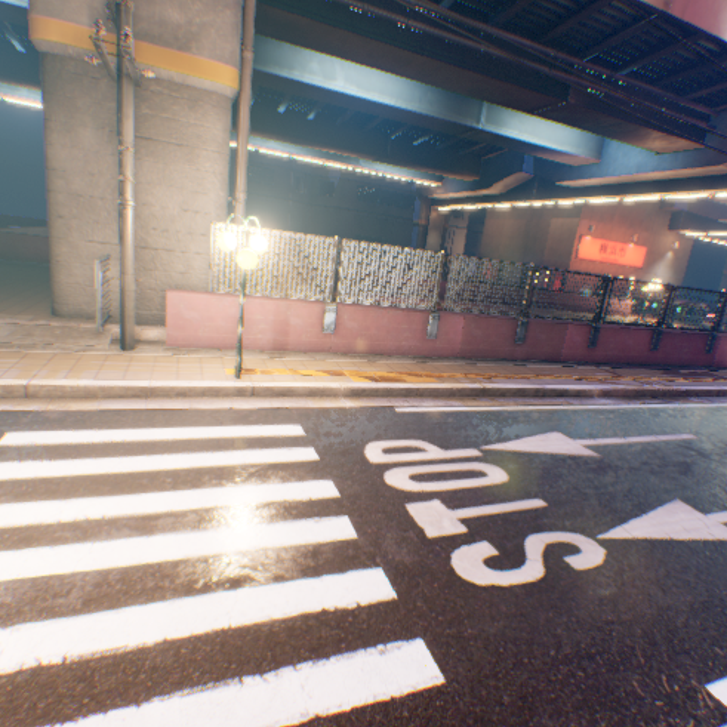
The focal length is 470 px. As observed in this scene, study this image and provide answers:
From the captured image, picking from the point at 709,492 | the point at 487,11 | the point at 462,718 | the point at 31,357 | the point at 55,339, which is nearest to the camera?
the point at 462,718

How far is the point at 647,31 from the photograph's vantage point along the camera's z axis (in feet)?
45.9

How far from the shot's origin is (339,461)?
5489 millimetres

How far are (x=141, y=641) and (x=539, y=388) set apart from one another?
25.8 ft

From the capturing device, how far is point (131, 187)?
7615mm

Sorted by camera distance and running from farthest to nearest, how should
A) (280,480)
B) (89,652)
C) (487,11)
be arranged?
(487,11), (280,480), (89,652)

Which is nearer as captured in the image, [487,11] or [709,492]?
[709,492]

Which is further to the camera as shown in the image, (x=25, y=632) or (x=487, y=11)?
(x=487, y=11)

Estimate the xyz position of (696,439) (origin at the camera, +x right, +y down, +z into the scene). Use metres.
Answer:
(5.69, 1.29, 7.70)

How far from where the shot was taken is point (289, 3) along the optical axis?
1280cm

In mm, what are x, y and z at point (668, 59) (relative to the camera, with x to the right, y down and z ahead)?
(10161, -10063, 15339)

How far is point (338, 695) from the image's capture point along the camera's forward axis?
8.60 ft

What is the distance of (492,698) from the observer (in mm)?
2672

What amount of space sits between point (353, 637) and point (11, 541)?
2641mm

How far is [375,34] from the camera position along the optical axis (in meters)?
13.6

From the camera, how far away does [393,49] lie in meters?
14.0

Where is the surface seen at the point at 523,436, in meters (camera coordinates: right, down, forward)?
(2.41, 1.10, 6.94)

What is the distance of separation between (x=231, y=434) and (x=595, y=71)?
17.4m

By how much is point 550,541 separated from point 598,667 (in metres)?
1.40

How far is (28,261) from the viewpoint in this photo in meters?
16.8

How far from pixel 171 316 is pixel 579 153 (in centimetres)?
2233

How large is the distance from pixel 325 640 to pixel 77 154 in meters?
9.27

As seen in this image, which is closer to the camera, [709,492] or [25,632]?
[25,632]
